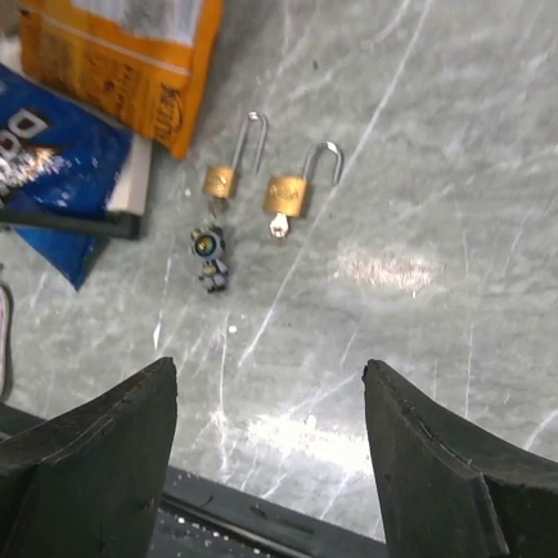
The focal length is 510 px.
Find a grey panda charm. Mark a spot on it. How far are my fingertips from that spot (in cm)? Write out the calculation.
Where the fingertips would meet: pixel (269, 368), depth: about 14.9 cm
Grey panda charm: pixel (207, 241), depth: about 44.3 cm
Forward = object depth - fingertip depth = 44.3 - 14.9 = 29.4 cm
Right of the fingertips: about -6.5 cm
Down from the fingertips: about -7.5 cm
Straight-line distance = sqrt(forward^2 + right^2 + down^2) = sqrt(29.4^2 + (-6.5)^2 + (-7.5)^2) = 31.0 cm
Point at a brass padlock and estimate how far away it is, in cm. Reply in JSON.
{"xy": [284, 202], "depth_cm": 41.9}
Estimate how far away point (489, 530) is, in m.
0.06
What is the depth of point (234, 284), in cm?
45.0
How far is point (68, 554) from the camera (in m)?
0.08
